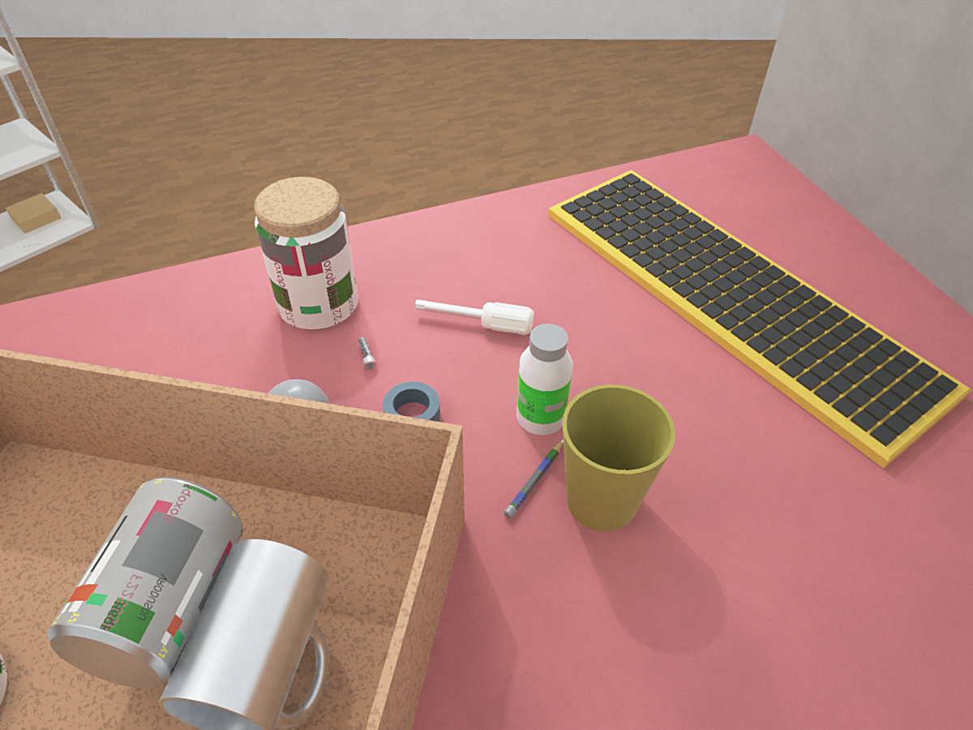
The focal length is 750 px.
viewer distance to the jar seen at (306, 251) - 66.2 cm
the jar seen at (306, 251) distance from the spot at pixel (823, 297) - 50.3 cm
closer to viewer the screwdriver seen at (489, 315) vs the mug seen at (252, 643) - The mug
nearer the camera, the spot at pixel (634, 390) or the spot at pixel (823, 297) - The spot at pixel (634, 390)
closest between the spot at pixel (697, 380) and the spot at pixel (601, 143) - The spot at pixel (697, 380)
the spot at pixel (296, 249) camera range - 65.8 cm
